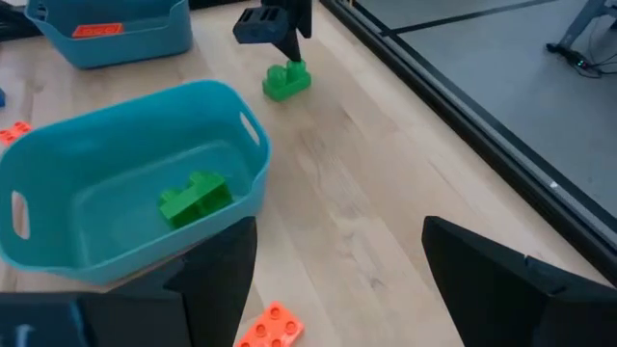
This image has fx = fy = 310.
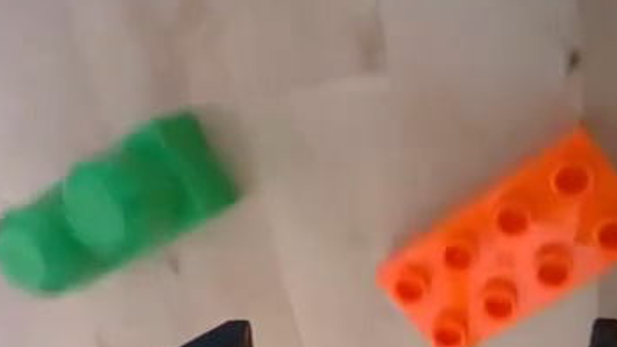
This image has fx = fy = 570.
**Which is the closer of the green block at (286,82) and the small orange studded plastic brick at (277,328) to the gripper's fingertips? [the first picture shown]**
The small orange studded plastic brick.

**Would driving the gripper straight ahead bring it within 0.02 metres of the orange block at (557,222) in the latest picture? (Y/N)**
N.

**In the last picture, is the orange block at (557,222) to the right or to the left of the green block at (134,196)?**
Right.

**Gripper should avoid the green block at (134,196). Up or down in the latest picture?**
Down.

